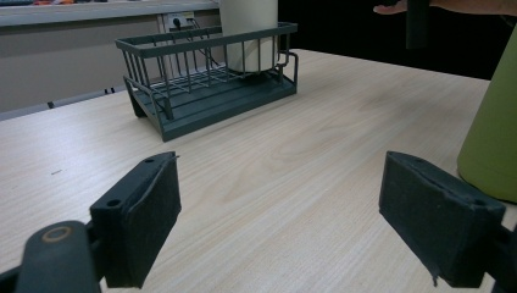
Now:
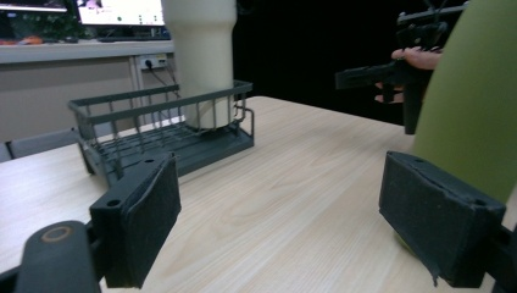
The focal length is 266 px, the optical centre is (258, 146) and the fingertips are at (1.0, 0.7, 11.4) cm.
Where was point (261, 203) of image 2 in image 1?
[311, 143]
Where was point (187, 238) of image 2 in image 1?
[240, 172]
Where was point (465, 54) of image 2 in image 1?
out of view
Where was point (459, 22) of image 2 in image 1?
out of view
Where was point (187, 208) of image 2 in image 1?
[236, 146]
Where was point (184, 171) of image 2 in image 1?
[230, 114]
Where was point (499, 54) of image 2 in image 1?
out of view
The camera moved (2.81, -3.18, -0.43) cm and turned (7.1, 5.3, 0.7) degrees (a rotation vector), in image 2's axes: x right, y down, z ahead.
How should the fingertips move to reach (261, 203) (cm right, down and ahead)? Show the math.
In image 1: (311, 143)
Lens distortion: small
With the camera's turn undone = (311, 143) rotated by (-7.1, -5.3, -0.7) degrees = (286, 175)
Shift in y = 175 - 203 = -28 px
Pixels from centre = 175 - 146 = 29 px
Depth = (focal length · move down - pixels from centre · move ahead) / shift = (266 · (-3.18) - 29 · (-0.43)) / (-28) = (-845.88 - (-12.47)) / (-28) = -833.41 / (-28) = 29.8 cm
Right of the camera = (x - centre x) · depth / focal length = (261 - 258) · 29.8 / 266 = 0.3 cm
Down from the camera = (y - centre y) · depth / focal length = (203 - 146) · 29.8 / 266 = 6.4 cm
Offset = (right, down, depth) - fingertips = (0.3, 6.4, 29.8) - (1.0, 0.7, 11.4) = (-0.7, 5.7, 18.4) cm
Is that point where the fingertips would close? no
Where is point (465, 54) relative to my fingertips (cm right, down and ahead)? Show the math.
In image 1: out of view, so can't triangulate
Estimated depth ≈ 16.9 cm
Right of the camera ≈ 13.3 cm
Down from the camera ≈ -5.9 cm
Offset = (right, down, depth) - fingertips = (13.3, -5.9, 16.9) - (1.0, 0.7, 11.4) = (12.3, -6.6, 5.5) cm
Is that point where the fingertips would close? no
